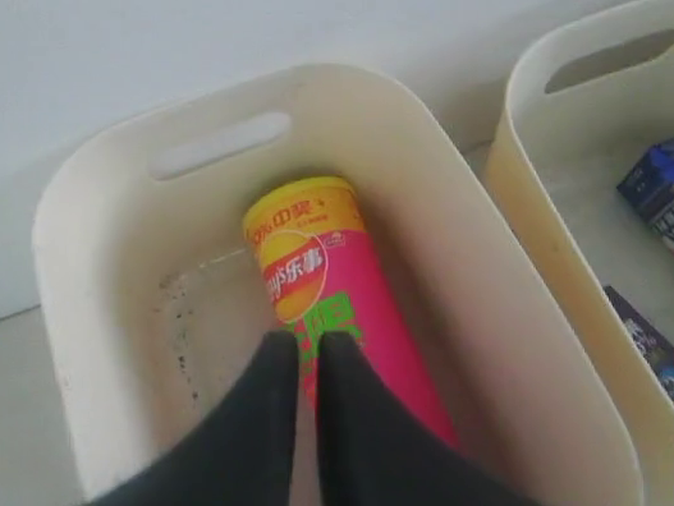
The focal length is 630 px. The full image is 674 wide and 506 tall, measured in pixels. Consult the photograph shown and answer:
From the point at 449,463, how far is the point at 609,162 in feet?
1.255

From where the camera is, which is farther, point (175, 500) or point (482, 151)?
point (482, 151)

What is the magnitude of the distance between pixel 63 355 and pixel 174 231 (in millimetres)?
122

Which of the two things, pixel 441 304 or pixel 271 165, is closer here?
pixel 441 304

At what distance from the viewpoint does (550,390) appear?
24.4 centimetres

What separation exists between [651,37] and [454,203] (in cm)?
14.8

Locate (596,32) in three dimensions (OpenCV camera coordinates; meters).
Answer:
(0.119, -0.102, 0.295)

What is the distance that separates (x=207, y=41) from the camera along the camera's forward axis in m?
0.247

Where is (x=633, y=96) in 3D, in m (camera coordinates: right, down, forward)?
(0.166, -0.088, 0.361)

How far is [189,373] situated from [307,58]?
200 millimetres

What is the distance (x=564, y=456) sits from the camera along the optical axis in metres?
0.245

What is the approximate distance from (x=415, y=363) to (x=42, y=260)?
176 mm

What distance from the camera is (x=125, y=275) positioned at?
0.332 m

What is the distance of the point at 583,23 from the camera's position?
0.944 feet

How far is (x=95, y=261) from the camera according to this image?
298mm

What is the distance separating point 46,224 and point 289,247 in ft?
0.390

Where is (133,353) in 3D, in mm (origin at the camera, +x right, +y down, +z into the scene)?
(-105, 52, 323)

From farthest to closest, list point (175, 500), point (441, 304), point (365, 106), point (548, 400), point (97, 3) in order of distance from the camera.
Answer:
1. point (441, 304)
2. point (365, 106)
3. point (548, 400)
4. point (97, 3)
5. point (175, 500)

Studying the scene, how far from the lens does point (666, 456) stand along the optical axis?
241 mm

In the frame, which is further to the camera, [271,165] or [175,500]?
[271,165]

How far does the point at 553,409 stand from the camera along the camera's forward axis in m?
0.245

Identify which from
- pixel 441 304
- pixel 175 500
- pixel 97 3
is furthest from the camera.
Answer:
pixel 441 304

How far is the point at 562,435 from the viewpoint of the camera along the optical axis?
0.244 meters
